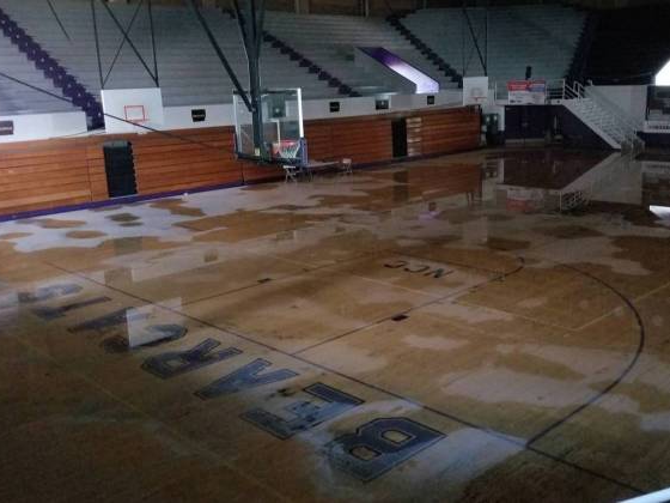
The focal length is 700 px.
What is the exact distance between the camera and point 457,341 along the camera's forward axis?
6.54m

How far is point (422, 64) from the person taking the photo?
2640 cm

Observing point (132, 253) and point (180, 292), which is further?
point (132, 253)

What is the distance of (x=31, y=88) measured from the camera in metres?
16.4

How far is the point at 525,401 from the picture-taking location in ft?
17.3

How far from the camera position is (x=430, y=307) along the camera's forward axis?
7.56 meters

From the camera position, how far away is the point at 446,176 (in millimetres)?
17185

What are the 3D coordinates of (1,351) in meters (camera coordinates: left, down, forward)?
(3.15, 0.95, 6.90)

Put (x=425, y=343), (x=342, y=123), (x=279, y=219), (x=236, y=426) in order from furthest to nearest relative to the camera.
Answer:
(x=342, y=123)
(x=279, y=219)
(x=425, y=343)
(x=236, y=426)

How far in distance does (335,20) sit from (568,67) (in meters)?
8.84

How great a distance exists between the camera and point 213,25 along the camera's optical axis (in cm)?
2324

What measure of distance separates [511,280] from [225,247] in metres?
4.52

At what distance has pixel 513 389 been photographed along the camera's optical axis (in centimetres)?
549

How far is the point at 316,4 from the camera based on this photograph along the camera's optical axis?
1067 inches

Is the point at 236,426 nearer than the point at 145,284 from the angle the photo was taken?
Yes

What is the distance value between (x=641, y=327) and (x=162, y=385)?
446 centimetres

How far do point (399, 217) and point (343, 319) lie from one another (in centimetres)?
540

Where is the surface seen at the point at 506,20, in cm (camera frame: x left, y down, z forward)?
(-691, -928, 2792)

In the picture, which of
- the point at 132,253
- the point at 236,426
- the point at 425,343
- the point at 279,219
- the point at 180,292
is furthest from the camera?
the point at 279,219

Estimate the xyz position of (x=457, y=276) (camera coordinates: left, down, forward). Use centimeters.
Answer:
(-153, 31, 868)

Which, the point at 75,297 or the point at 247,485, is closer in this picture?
the point at 247,485

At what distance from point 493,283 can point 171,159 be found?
9.81 m

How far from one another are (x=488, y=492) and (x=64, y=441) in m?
2.97
